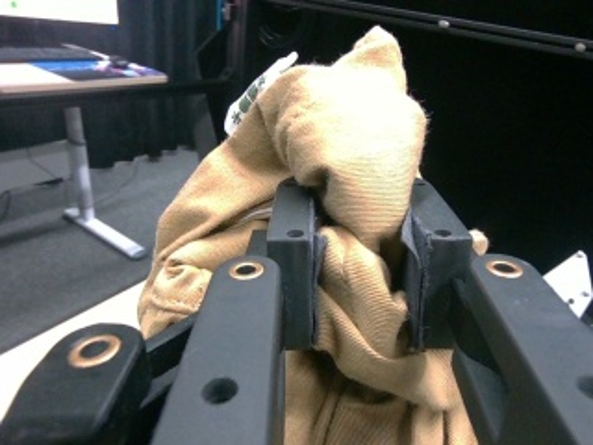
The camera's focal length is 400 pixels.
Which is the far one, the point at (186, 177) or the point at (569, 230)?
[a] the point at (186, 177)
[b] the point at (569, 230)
a
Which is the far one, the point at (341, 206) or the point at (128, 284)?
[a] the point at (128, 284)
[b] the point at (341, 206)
a
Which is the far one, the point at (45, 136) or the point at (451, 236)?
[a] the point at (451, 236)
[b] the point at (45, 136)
b
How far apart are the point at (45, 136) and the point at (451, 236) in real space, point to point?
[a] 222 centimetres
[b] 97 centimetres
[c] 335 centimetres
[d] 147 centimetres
a
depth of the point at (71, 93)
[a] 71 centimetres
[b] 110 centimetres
b
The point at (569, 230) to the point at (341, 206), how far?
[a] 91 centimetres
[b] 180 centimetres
a
